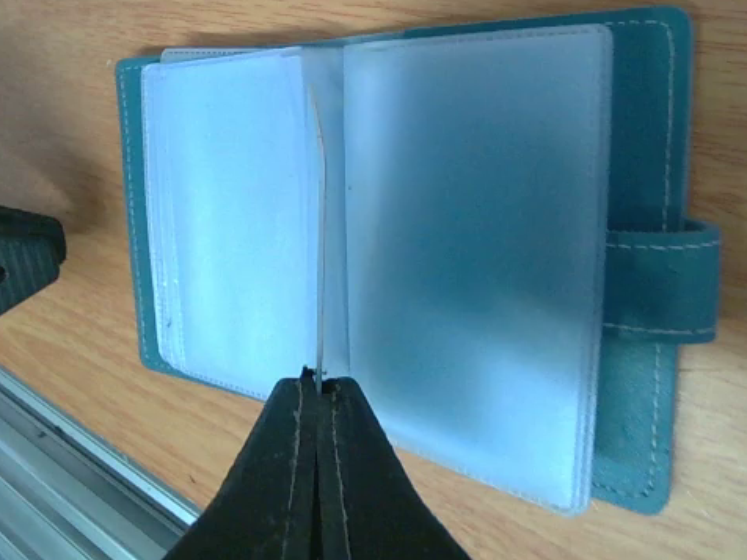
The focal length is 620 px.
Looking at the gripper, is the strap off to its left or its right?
right

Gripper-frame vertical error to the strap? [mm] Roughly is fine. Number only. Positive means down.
-9

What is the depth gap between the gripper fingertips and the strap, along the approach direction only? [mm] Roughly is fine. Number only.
24

